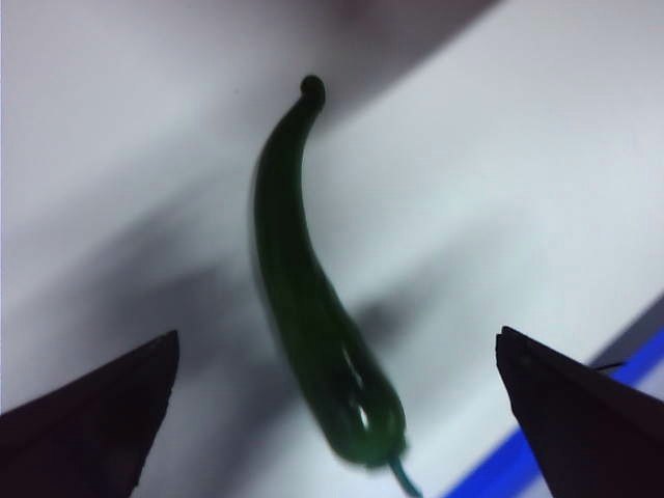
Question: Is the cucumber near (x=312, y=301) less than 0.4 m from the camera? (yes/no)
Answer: yes

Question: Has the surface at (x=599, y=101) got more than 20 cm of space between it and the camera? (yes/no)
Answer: yes

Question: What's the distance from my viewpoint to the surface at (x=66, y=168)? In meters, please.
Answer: around 0.211 m

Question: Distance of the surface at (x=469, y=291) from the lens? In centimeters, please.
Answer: around 22.7 cm

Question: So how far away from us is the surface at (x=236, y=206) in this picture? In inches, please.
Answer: around 8.5 in

